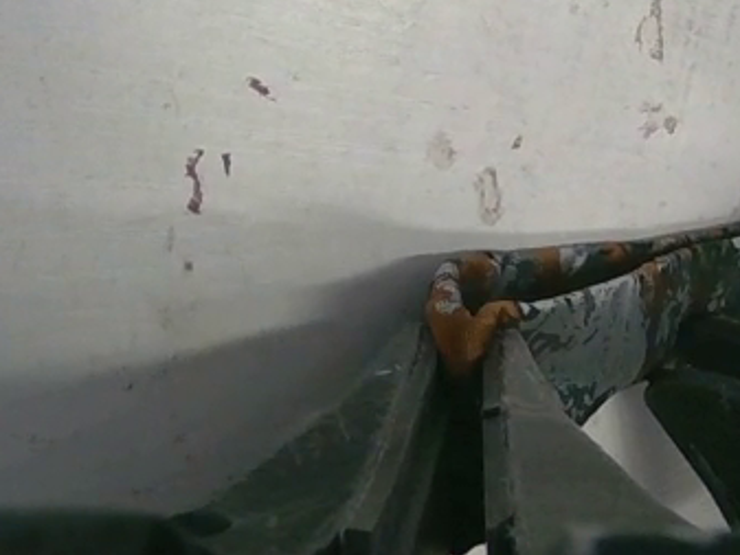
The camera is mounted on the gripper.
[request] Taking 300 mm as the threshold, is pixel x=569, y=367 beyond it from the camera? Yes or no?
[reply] no
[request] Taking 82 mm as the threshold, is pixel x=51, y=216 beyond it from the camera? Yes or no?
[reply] yes
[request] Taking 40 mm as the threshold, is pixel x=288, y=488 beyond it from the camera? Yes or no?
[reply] yes
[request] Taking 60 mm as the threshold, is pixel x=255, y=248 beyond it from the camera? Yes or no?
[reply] yes
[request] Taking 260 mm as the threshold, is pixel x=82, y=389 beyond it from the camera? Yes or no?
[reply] no
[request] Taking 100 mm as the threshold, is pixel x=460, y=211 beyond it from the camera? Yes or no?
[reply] yes
